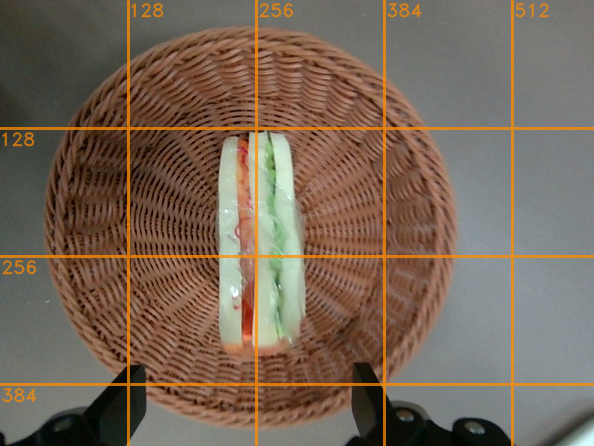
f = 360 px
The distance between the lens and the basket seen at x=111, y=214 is 28.6 centimetres.
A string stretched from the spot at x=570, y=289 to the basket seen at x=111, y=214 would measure 40.0 centimetres.
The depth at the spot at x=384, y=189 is 28.8 centimetres.
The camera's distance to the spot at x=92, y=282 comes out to 27.6 centimetres.
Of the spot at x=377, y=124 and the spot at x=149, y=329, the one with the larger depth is the spot at x=149, y=329.
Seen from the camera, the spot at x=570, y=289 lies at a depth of 32.1 centimetres.
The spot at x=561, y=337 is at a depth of 33.1 centimetres.
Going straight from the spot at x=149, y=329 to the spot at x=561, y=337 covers 37.0 centimetres.
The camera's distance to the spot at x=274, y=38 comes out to 23.1 centimetres.
